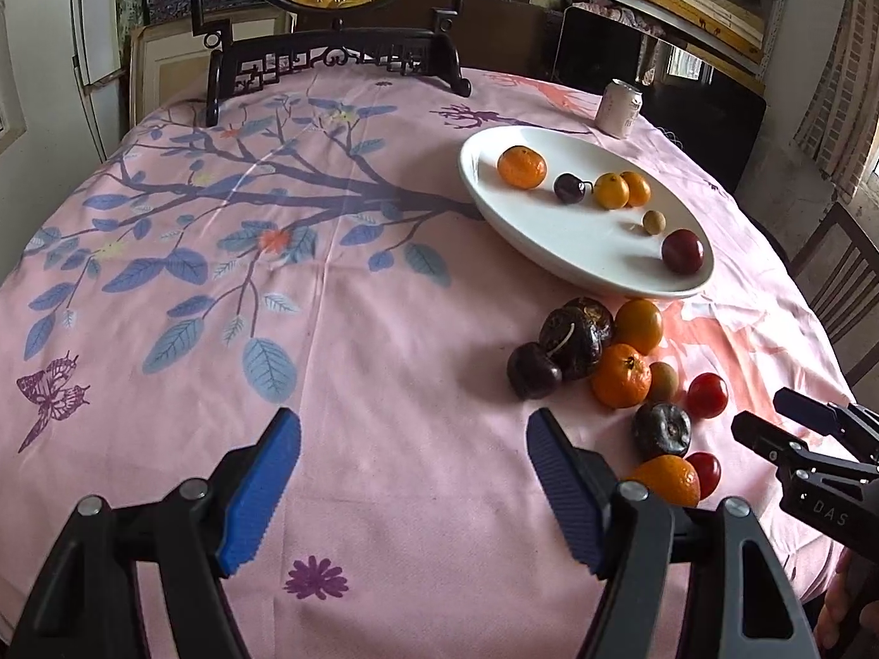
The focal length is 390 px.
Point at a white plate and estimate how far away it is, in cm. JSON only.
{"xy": [603, 250], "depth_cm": 29.7}
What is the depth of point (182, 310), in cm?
21.7
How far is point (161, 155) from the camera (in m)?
0.352
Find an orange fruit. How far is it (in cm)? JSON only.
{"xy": [670, 476], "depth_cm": 14.4}
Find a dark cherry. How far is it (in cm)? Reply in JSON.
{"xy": [533, 373], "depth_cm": 19.3}
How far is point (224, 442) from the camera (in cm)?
16.7
